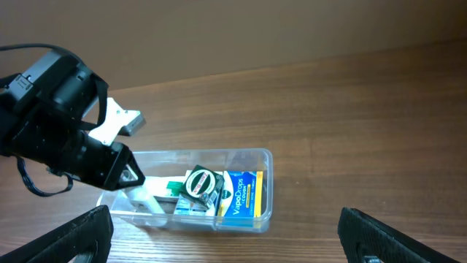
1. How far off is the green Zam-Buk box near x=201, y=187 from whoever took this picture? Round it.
43 cm
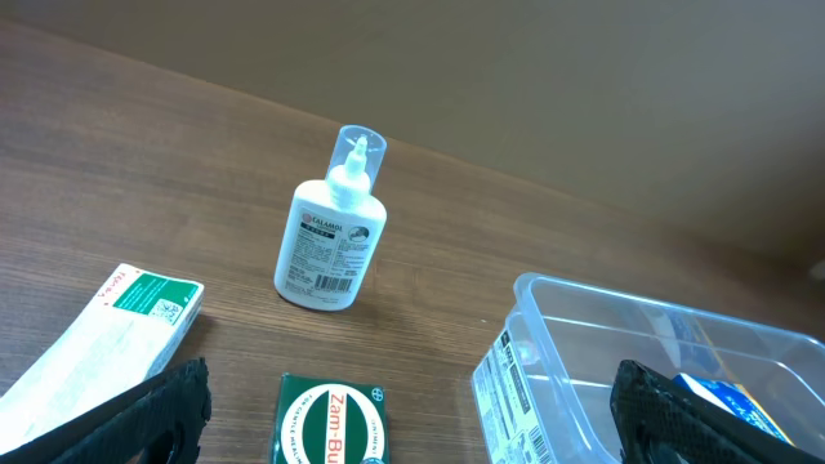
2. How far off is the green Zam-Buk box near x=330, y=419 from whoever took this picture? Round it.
22 cm
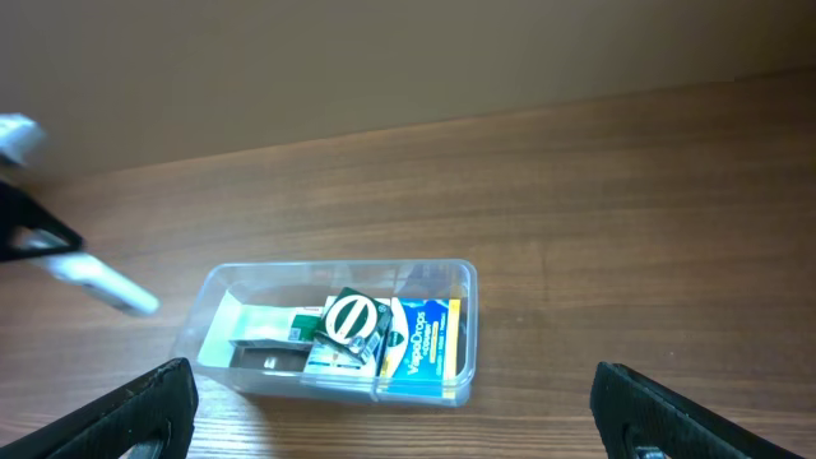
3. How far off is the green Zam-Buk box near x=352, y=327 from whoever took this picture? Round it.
43 cm
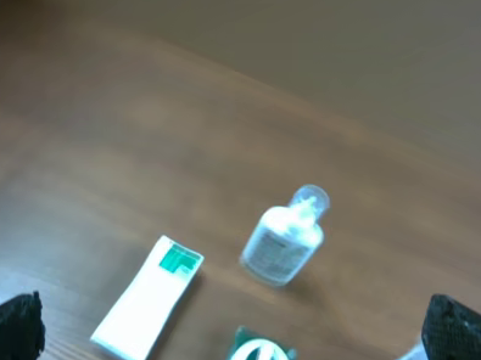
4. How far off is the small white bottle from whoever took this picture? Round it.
38 cm
